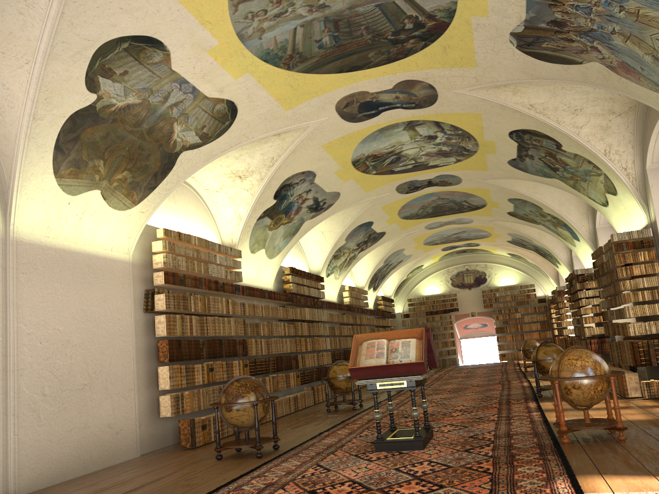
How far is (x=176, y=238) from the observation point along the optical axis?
42.8 feet

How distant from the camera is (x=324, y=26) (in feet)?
33.6

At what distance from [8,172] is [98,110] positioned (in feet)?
5.73

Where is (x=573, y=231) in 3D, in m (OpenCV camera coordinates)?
(9.37, -1.02, 21.95)

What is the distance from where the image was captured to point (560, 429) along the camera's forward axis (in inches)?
341

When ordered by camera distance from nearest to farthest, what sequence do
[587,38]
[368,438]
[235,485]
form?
1. [235,485]
2. [587,38]
3. [368,438]

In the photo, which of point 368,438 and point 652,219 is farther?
point 652,219

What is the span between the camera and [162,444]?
12570mm

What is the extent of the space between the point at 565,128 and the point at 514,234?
1687 cm

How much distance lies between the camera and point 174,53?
9.70 meters

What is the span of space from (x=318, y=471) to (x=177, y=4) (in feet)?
24.1

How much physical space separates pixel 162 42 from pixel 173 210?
5.68 metres

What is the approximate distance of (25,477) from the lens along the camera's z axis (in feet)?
29.2

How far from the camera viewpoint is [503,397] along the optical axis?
51.2 feet

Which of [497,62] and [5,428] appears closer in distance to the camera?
[5,428]

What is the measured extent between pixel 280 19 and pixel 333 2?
0.95m

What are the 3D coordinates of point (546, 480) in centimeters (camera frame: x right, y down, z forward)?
(249, 255, 654)

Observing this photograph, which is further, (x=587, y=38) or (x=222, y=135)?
(x=222, y=135)

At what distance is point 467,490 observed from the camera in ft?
21.2

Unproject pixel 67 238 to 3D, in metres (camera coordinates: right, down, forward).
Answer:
(-4.82, -0.36, 10.49)

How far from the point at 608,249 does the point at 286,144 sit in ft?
28.8

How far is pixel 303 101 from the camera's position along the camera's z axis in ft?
42.1

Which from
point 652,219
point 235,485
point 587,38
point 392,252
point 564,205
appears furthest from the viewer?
point 392,252
